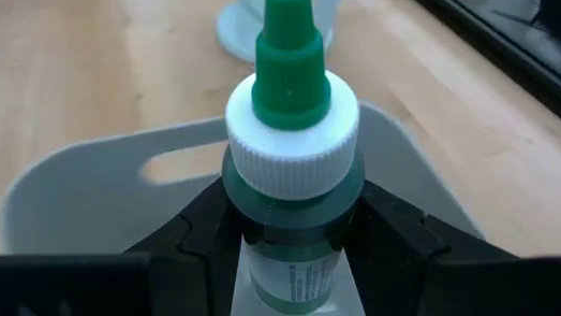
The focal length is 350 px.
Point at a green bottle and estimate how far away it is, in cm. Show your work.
Position in the image: (293, 161)
Edge pixels: (230, 144), (355, 144)
Span in the image = 355 − 230 = 125 px
Real span ≈ 2.6 cm
Depth = focal length × real span / span in the image = 350 × 2.6 / 125 = 7.3 cm
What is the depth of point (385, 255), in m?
0.073
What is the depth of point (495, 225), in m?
0.201
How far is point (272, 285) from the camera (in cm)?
9.9
